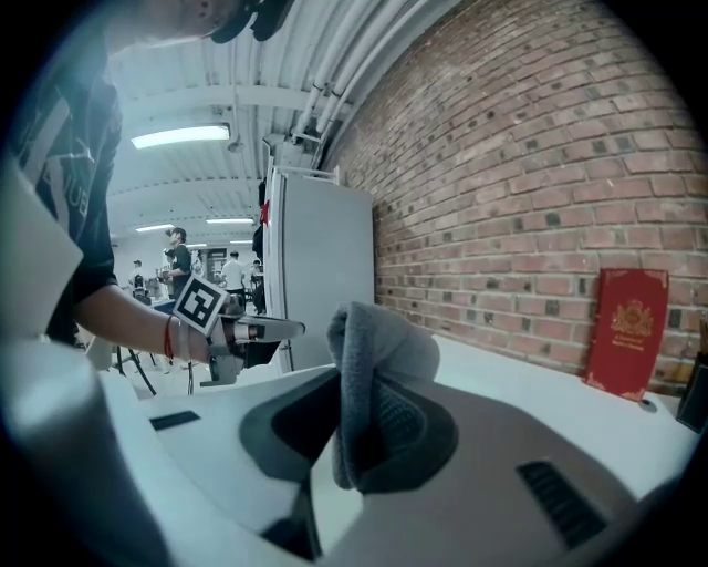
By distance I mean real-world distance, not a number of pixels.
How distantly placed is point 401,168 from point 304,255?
687mm

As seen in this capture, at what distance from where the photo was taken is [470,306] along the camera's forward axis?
526 millimetres

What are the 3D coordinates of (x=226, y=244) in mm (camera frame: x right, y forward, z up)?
(-3128, 3349, 973)

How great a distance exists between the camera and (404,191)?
78.0cm

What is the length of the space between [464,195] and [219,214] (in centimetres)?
473.3

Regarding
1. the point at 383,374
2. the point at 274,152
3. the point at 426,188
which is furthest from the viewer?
the point at 274,152

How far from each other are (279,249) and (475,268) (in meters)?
0.785

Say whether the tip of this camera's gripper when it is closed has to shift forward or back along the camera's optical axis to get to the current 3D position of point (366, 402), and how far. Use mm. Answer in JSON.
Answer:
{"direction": "back", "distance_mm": 21}

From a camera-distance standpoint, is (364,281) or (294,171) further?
(294,171)

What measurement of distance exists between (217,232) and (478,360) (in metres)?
4.860

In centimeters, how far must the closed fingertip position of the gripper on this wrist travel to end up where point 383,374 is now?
2.7

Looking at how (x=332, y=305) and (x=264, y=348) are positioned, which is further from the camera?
(x=332, y=305)

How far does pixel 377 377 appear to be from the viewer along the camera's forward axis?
0.090m

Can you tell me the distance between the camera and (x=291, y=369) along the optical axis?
2.407 feet

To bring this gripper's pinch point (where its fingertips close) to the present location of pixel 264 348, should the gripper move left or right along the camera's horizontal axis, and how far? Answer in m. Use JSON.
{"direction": "left", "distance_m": 0.151}

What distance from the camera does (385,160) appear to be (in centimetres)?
88.6

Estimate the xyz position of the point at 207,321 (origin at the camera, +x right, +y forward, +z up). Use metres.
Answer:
(-0.200, 0.177, -0.050)

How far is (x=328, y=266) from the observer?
81.9 cm

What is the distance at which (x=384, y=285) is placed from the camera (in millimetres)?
984

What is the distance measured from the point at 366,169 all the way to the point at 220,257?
408.8cm

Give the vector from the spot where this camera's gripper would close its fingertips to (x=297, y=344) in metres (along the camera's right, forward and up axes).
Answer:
(-0.279, 0.643, -0.236)

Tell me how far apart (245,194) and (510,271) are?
4.258 m

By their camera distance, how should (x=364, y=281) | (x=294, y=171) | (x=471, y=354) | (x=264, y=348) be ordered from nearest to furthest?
1. (x=264, y=348)
2. (x=471, y=354)
3. (x=364, y=281)
4. (x=294, y=171)

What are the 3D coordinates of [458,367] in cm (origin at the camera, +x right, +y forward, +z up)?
(29.1, 40.5, -23.5)

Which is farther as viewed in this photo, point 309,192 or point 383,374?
point 309,192

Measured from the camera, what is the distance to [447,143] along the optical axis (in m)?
0.518

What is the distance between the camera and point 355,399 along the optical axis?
0.276 feet
